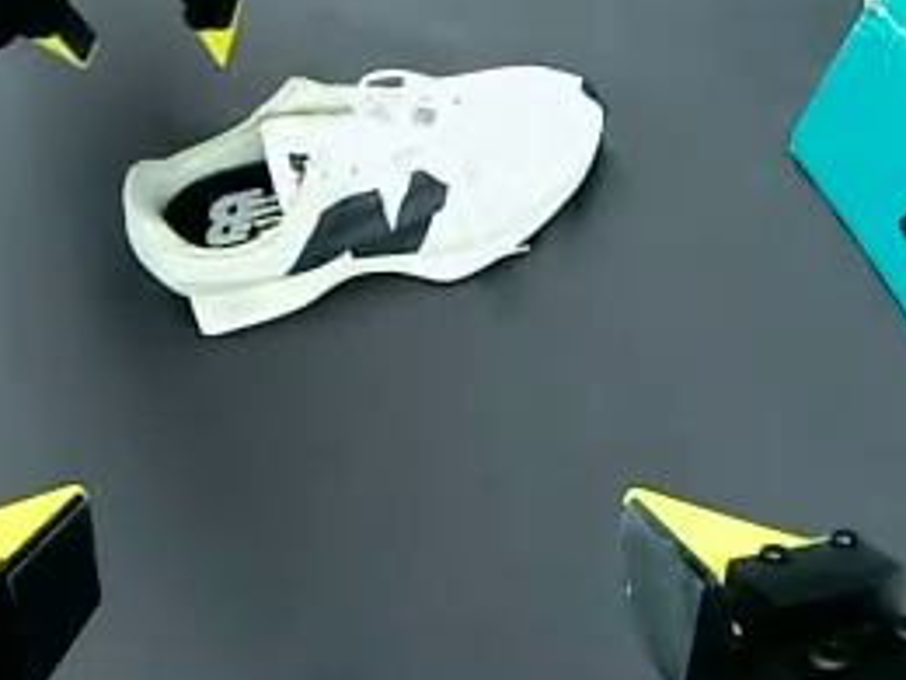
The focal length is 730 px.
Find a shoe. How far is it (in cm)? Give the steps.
Pixel: (402, 172)
Endpoints: (127, 237), (599, 129)
Apparent size = √((599 − 127)² + (237 − 129)²) = 484 px
Real size ≈ 28.3 cm
Distance = focal length × real size ÷ apparent size = 730 × 28.3 ÷ 484 = 42.7 cm
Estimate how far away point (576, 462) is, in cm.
38.8
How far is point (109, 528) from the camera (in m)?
0.42
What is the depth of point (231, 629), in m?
0.38
